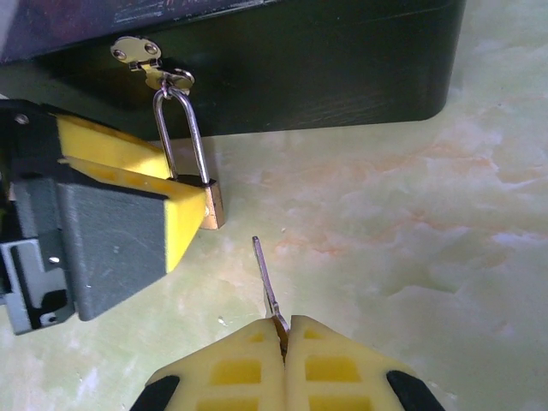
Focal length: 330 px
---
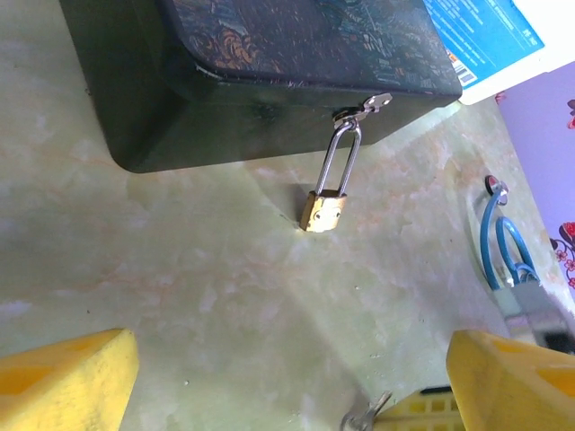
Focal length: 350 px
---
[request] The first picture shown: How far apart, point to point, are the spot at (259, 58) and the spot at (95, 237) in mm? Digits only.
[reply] 91
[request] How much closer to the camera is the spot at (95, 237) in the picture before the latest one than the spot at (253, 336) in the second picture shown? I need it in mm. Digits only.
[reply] 77
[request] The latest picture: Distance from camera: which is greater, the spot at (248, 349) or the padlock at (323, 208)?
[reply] padlock at (323, 208)
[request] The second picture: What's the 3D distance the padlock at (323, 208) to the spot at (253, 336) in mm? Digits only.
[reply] 89
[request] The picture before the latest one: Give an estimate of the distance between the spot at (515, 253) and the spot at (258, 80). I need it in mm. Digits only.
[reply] 130
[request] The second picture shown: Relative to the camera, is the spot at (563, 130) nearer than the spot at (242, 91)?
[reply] no
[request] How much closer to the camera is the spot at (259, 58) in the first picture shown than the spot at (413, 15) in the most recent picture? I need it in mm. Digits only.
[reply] 120
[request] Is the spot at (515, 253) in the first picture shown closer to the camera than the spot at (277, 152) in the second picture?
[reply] yes
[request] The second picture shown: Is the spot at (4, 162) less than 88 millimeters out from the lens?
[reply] no
